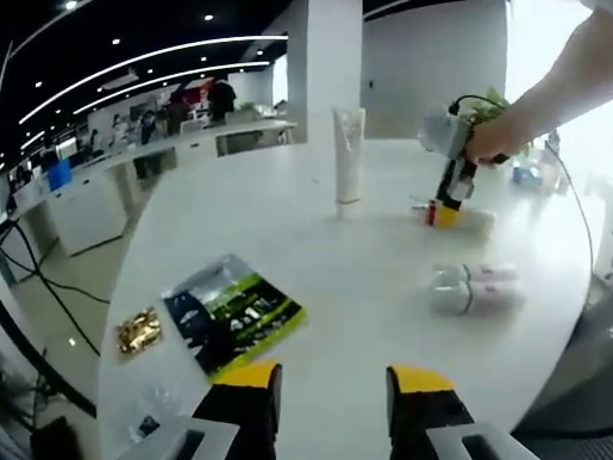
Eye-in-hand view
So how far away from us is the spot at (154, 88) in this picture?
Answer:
It's roughly 419.2cm from the lens.
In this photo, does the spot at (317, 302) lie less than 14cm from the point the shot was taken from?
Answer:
no
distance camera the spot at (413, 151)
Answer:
Depth: 99.9cm.
